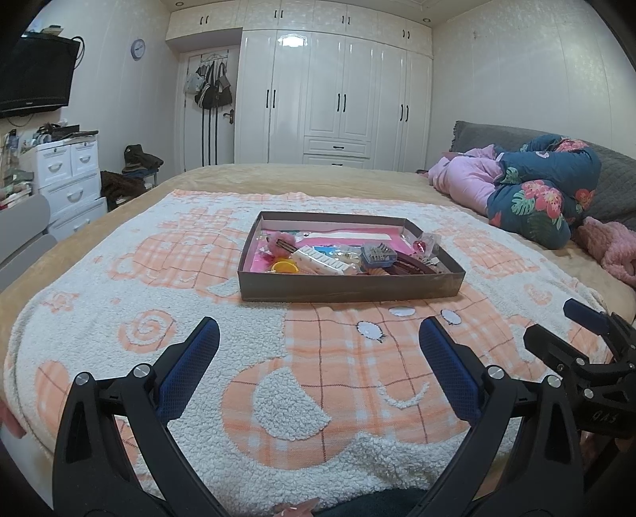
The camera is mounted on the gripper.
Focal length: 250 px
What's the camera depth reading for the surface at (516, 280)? 345 millimeters.
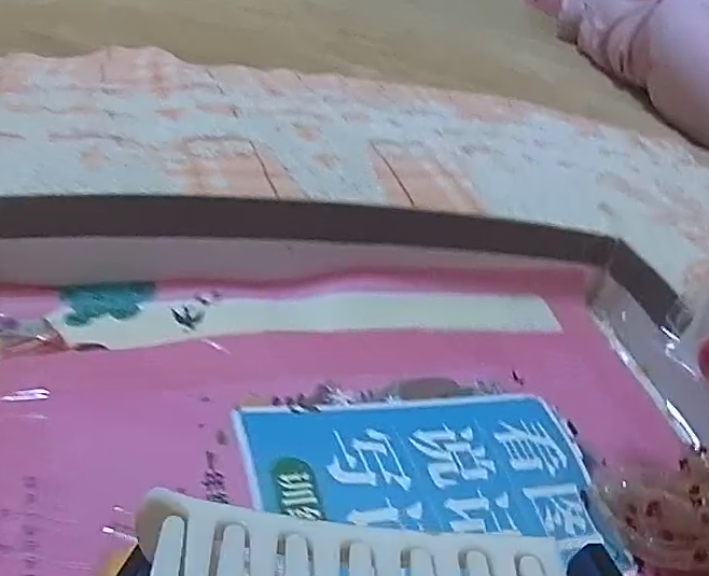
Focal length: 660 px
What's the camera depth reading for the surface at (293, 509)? 183 millimeters.
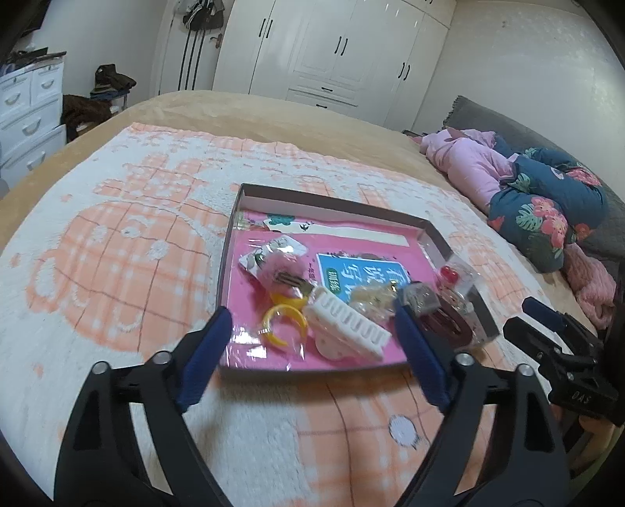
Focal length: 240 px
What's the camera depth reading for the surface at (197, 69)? 2076 millimeters.
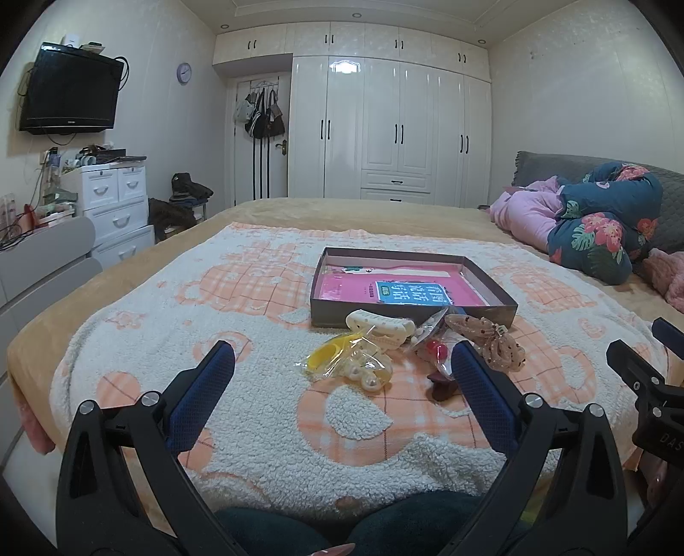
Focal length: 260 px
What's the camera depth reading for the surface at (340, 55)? 2206 millimeters.
